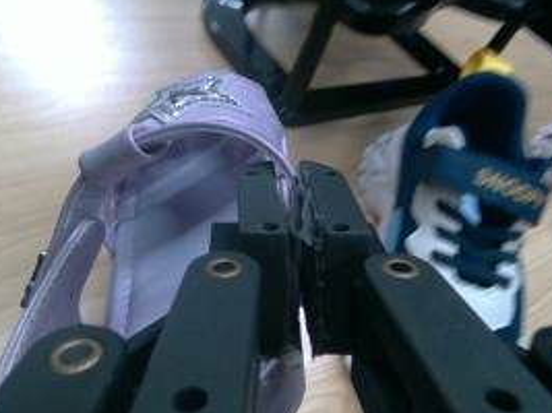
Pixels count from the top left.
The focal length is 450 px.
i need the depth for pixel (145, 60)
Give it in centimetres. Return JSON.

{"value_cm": 34.1}

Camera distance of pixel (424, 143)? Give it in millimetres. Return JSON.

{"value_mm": 251}

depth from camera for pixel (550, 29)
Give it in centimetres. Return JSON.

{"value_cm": 116.3}

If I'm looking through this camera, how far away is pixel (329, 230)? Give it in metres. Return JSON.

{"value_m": 0.084}

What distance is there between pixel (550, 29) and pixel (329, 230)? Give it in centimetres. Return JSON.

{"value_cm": 135.9}

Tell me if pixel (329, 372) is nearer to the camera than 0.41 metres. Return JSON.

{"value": true}

